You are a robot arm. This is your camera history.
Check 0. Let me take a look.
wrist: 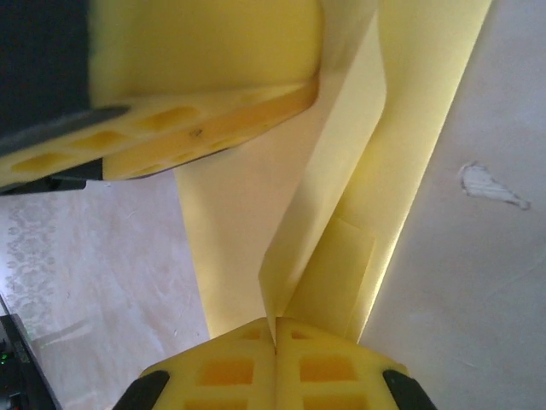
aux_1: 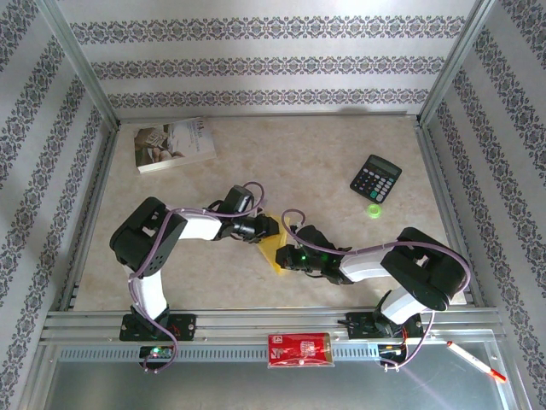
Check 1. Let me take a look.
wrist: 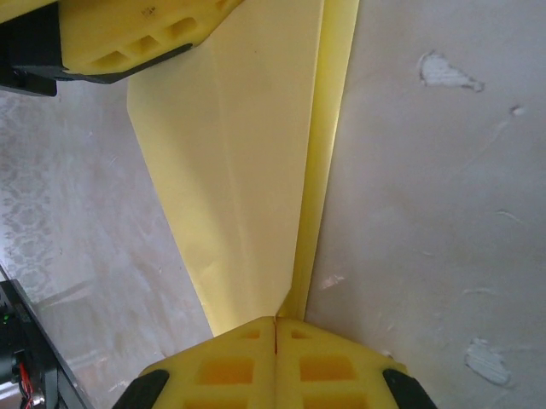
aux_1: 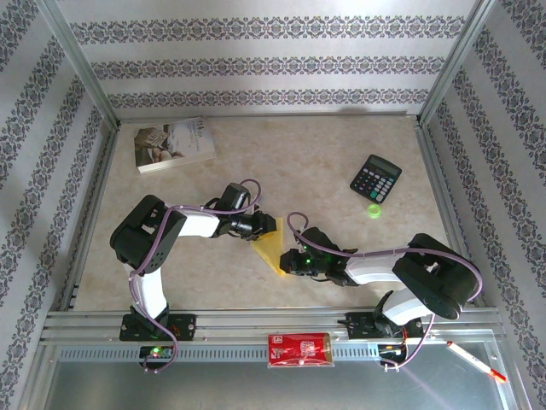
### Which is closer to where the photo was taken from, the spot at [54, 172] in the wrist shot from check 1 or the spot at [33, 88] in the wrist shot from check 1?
spot at [33, 88] in the wrist shot from check 1

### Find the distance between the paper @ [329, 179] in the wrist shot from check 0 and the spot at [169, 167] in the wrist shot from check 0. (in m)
0.054

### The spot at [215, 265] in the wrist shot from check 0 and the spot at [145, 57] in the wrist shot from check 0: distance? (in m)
0.088

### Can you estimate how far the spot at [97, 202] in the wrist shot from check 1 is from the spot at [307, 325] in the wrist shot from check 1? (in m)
0.151

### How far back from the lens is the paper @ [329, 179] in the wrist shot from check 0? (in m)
0.083

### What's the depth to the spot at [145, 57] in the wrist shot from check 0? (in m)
0.040

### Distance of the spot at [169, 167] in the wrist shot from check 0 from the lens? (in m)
0.109

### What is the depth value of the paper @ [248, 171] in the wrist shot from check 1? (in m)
0.100

